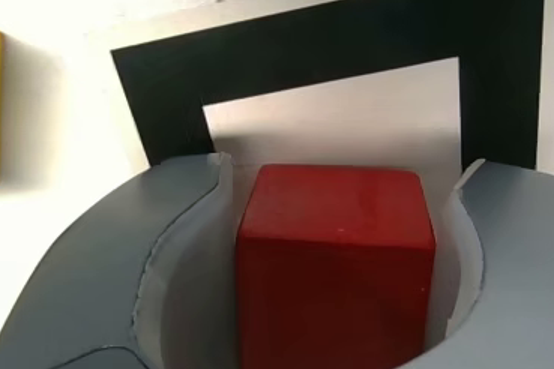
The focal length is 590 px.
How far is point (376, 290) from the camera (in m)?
0.115
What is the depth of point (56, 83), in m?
0.145
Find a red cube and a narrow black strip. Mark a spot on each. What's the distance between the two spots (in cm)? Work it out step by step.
Red cube: pixel (334, 242), depth ≈ 11.3 cm
Narrow black strip: pixel (481, 17), depth ≈ 13.0 cm
Gap in the image plane ≈ 6.1 cm
Depth gap = 13.0 − 11.3 = 1.7 cm
Distance = √(gap in the image plane² + depth gap²) = √(6.1² + 1.7²) = 6.3 cm
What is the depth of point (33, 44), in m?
0.140
